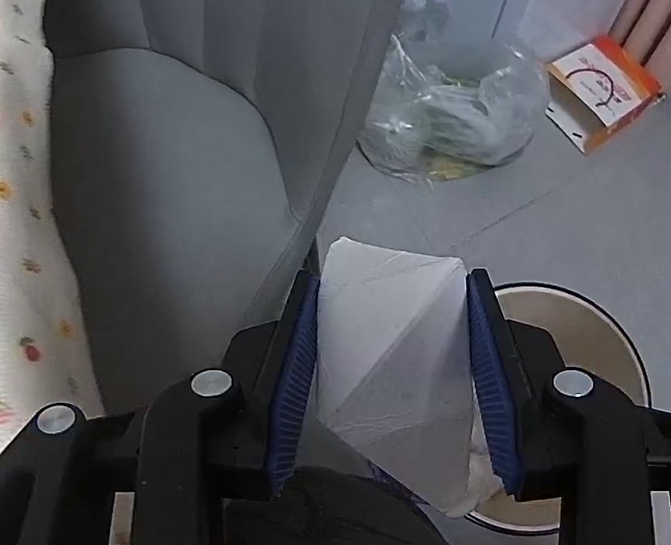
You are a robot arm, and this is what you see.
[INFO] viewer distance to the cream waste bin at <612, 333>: 47.5 centimeters
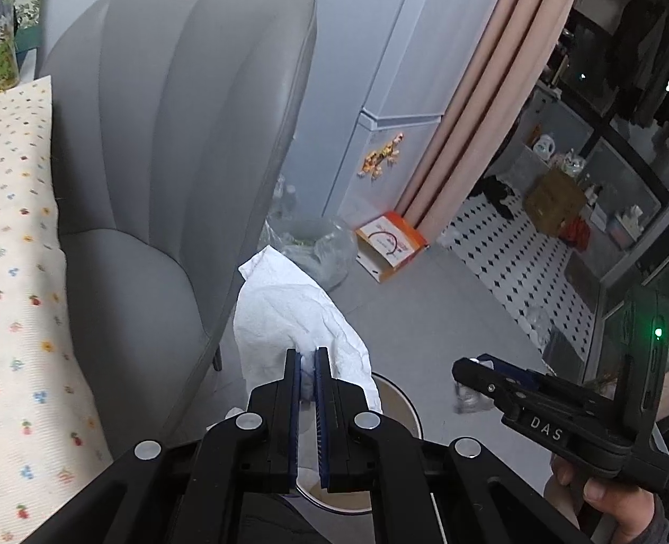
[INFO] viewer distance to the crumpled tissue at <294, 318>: 12.6 centimeters
